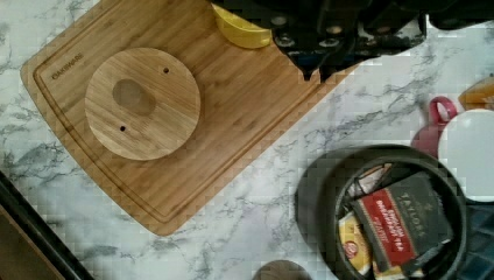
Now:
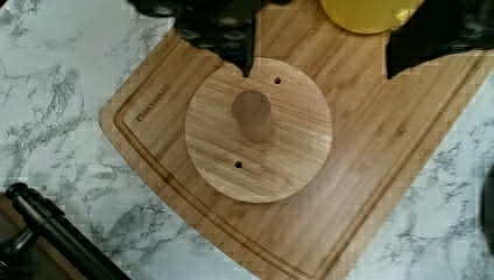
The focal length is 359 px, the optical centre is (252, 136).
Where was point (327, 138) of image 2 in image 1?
[194, 121]
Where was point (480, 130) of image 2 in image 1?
[312, 134]
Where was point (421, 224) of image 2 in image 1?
[253, 193]
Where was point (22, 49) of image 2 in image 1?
out of view
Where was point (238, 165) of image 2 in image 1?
[122, 129]
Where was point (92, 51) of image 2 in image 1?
[25, 11]
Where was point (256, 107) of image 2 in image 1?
[130, 93]
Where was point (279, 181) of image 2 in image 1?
[150, 146]
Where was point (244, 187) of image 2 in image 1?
[124, 146]
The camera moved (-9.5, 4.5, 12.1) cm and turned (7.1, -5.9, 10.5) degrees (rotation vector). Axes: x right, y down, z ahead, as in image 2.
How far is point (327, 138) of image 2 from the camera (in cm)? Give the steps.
Match in image 1: (194, 121)
Lens distortion: small
With the camera's turn undone = (194, 121) rotated by (-7.1, 5.9, -10.5) degrees = (233, 173)
Shift in x = 233 - 327 = -94 px
Pixels from centre = 233 - 252 = -19 px
Depth = (focal length * move right - pixels from centre * move ahead) / shift = (359 * (-9.5) - (-19) * 12.1) / (-94) = (-3410.5 - (-229.9)) / (-94) = -3180.6 / (-94) = 33.8 cm
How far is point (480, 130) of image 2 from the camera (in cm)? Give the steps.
Match in image 1: (312, 134)
Lens distortion: small
With the camera's turn undone = (312, 134) rotated by (-7.1, 5.9, -10.5) degrees = (354, 164)
Shift in x = 354 - 480 = -126 px
Pixels from centre = 354 - 252 = 102 px
Depth = (focal length * move right - pixels from centre * move ahead) / shift = (359 * (-9.5) - 102 * 12.1) / (-126) = (-3410.5 - 1234.2) / (-126) = -4644.7 / (-126) = 36.9 cm
